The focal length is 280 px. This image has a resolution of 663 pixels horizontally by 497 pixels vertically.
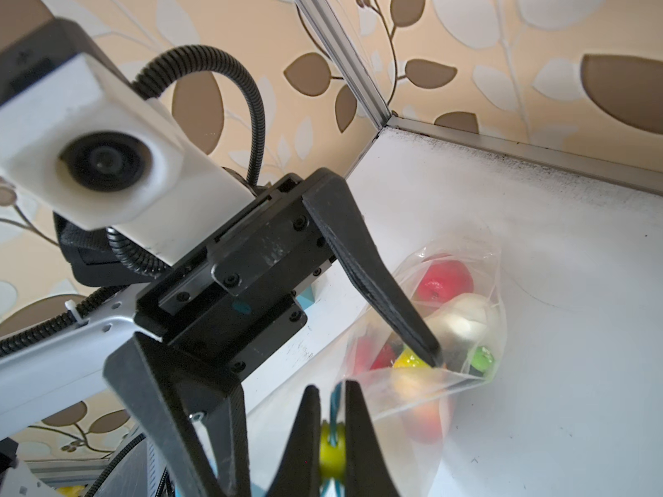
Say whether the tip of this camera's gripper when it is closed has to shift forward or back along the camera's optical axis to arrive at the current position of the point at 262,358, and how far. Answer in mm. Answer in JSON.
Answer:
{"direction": "forward", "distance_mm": 64}

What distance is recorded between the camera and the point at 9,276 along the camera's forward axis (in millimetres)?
437

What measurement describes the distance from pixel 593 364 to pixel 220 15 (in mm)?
630

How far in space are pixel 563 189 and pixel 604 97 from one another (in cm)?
9.5

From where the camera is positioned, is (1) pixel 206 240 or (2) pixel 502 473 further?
(2) pixel 502 473

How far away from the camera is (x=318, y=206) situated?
0.395 feet

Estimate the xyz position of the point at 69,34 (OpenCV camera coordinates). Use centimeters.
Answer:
(-6.7, -5.1, 6.9)

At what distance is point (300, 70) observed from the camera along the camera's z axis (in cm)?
52.2

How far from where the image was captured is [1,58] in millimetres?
69

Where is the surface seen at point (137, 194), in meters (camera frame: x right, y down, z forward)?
(-0.065, -0.017, 0.092)

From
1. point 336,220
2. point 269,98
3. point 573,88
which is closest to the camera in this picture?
point 336,220

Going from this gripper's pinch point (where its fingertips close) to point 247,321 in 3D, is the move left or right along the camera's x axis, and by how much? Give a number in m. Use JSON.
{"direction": "left", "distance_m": 0.045}

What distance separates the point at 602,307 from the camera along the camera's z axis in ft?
0.895

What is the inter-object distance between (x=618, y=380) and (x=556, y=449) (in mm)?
79

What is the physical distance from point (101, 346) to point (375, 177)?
1.542ft

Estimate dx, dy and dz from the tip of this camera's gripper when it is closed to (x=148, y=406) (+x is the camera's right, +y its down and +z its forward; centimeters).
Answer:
(-6.5, 0.5, 0.6)

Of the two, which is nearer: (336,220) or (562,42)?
(336,220)

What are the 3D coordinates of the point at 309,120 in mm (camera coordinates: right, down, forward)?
(-45, -251, 575)

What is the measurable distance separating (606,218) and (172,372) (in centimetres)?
41.3

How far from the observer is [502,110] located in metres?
0.388

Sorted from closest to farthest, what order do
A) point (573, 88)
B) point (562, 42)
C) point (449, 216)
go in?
point (562, 42) → point (573, 88) → point (449, 216)

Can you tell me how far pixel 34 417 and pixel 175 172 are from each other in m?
0.222

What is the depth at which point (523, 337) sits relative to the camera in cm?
30.1

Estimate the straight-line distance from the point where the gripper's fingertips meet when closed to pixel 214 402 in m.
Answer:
0.072

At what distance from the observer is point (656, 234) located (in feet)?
0.887

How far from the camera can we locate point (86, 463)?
66.5 centimetres
